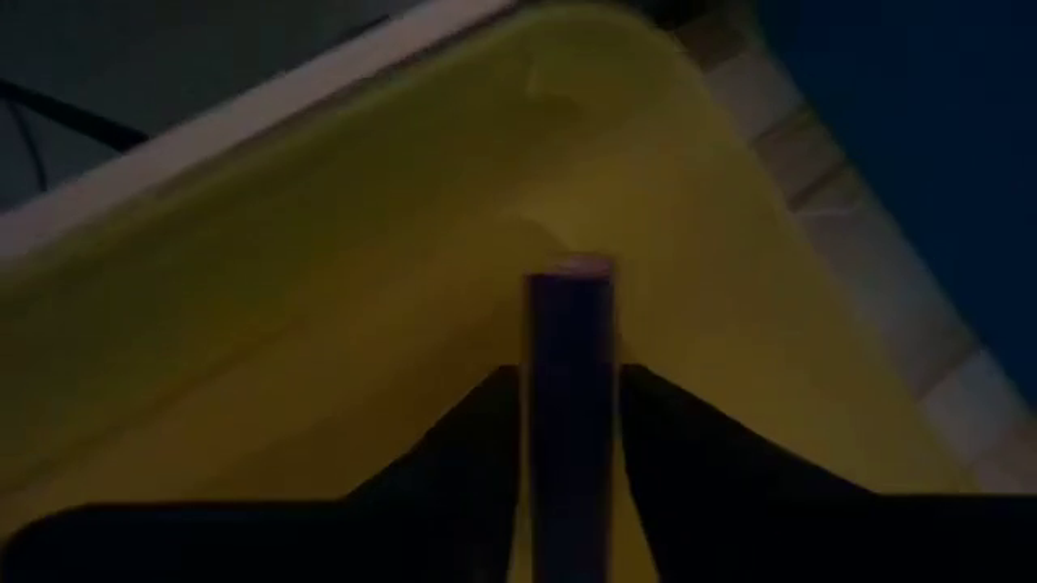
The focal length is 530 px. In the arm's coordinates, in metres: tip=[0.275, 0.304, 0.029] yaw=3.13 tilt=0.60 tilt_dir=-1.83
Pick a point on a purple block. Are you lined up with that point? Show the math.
Purple block: pixel (566, 389)
Spot straight below the gripper: (570, 388)
Gap right in the picture ≈ -0.004 m
Gap up in the picture ≈ -0.001 m
Picture right, in the arm's axes = (cos(yaw), sin(yaw)) = (cos(3.13), sin(3.13)) = (-1.000, 0.012)
Picture up, in the arm's axes = (-sin(yaw), cos(yaw)) = (-0.012, -1.000)
Move = gap right × picture right + gap up × picture up = -0.004 × (-1.000, 0.012) + (-0.001) × (-0.012, -1.000) = (0.004, 0.001) m
New position = tip + move = (0.275, 0.304) + (0.004, 0.001) = (0.279, 0.305) m
Length of the move = √(0.004² + 0.001²) = 0.004 m
Lined up (within 0.02 m)? 0.004 < 0.02, so yes
